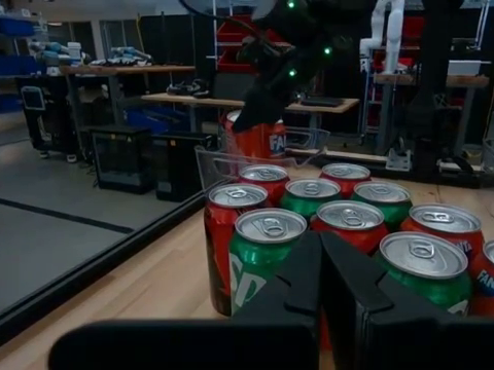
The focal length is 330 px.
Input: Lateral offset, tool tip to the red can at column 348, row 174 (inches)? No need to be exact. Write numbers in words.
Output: right two inches
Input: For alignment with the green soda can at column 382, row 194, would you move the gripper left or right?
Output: right
